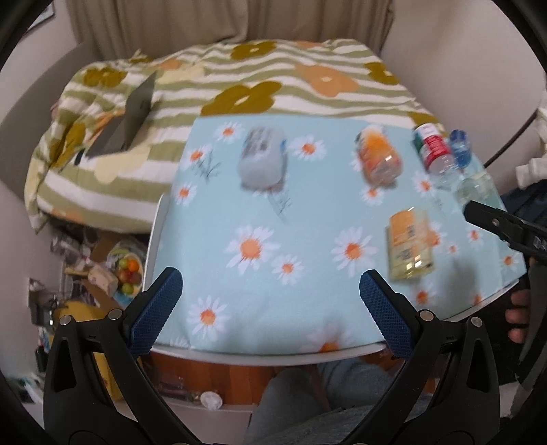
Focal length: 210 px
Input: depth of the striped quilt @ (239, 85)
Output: 75.2 cm, roughly.
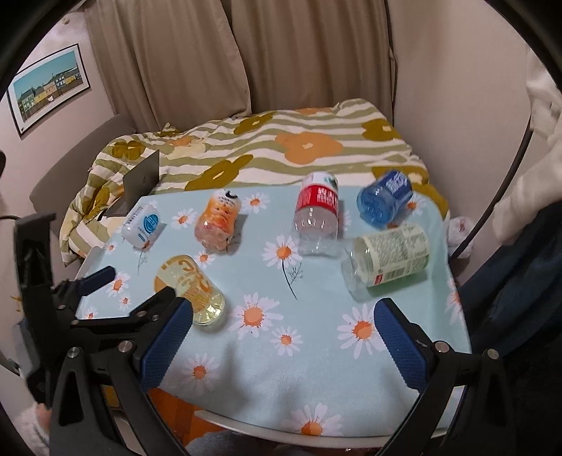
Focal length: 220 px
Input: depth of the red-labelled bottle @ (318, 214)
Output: 27.9 cm, roughly.
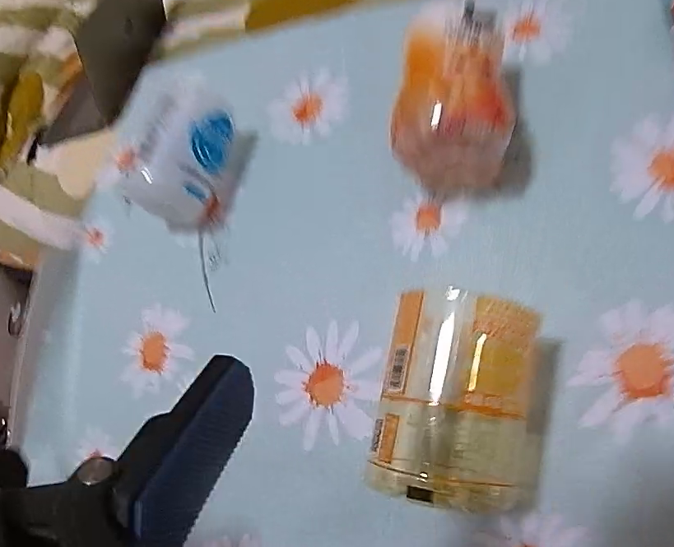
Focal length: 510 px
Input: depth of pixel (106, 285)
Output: 36.9 cm, roughly.
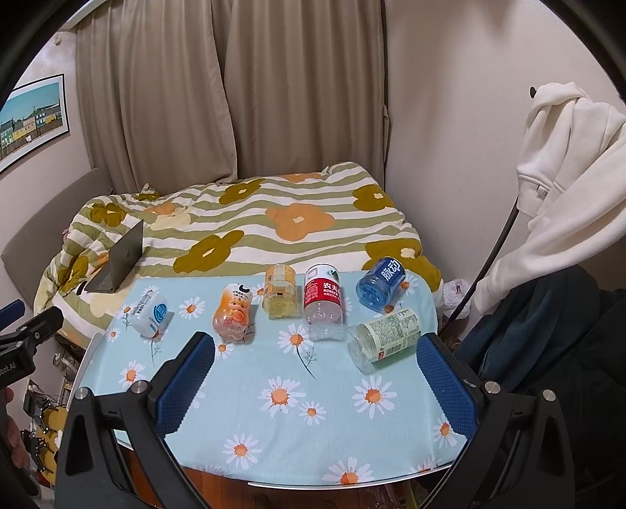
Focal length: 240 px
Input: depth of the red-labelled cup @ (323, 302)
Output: 37.3 cm, roughly.
